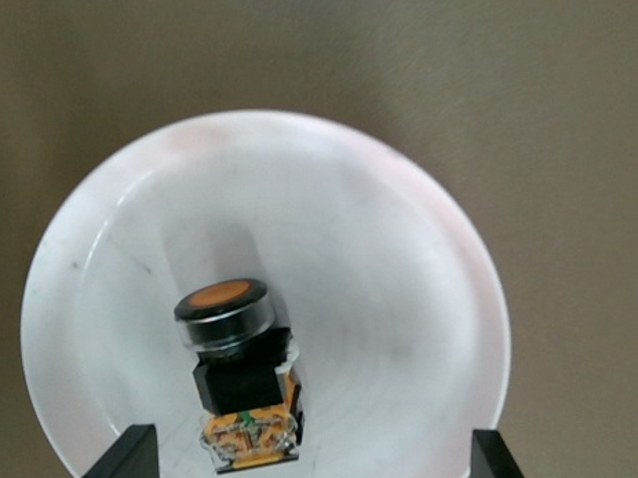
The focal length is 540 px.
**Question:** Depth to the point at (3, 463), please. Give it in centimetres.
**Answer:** Approximately 24.3 centimeters.

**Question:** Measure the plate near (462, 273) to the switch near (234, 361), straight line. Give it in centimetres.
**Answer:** Somewhere around 9.2 centimeters.

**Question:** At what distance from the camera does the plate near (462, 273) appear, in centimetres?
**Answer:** 20.3 centimeters from the camera.

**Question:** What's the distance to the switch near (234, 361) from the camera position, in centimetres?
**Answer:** Estimated at 19.6 centimeters.

